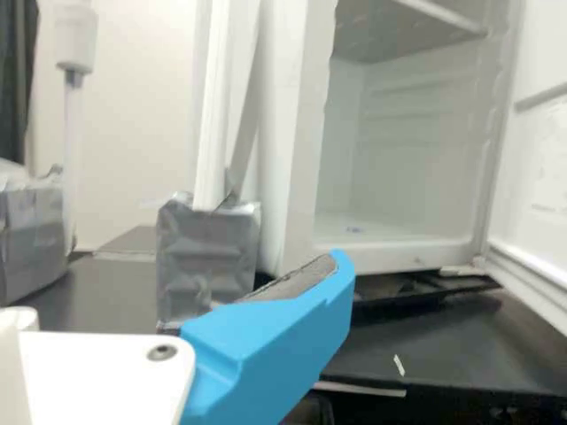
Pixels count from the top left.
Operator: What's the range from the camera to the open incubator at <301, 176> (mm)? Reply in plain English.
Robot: Maybe 378 mm.
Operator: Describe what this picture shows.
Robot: A blue and white gripper finger reaches over a black surface in front of an open, empty-looking white cabinet, with upright white poles set in silver-wrapped bases to the left.
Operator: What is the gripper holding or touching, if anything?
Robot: The gripper doesn't appear to be holding or touching anything.
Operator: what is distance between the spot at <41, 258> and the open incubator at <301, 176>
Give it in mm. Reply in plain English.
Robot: Somewhere around 295 mm.
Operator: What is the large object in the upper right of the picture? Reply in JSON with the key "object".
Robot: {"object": "white cabinet, like a small fridge, with its door open"}
